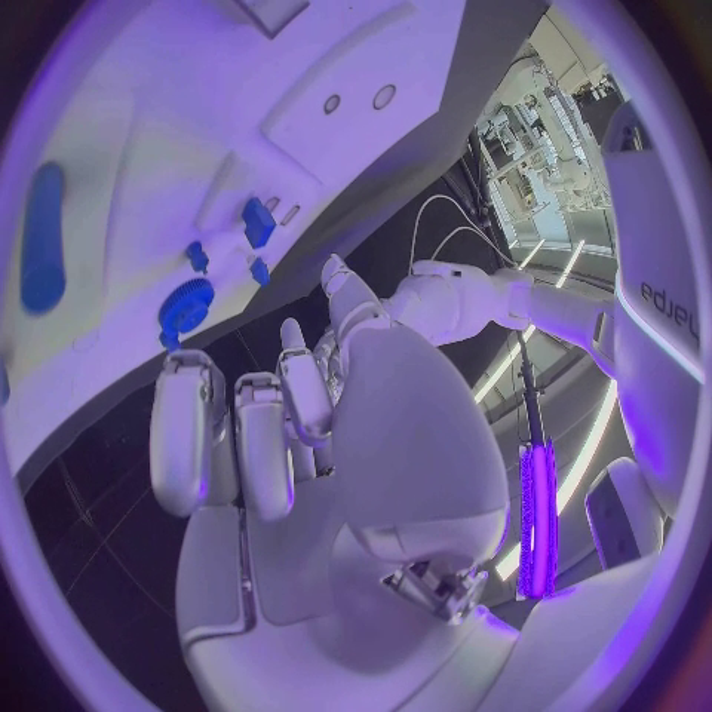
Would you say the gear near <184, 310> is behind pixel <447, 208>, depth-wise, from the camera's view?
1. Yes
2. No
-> 2. No
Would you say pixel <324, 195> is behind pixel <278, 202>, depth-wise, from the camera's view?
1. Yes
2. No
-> 1. Yes
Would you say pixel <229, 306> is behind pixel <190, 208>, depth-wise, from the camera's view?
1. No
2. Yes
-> 2. Yes
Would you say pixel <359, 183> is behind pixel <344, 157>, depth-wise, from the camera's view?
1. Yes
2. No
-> 1. Yes
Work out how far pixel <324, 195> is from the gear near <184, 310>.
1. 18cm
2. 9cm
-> 1. 18cm
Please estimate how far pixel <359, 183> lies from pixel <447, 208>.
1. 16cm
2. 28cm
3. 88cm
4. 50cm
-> 4. 50cm
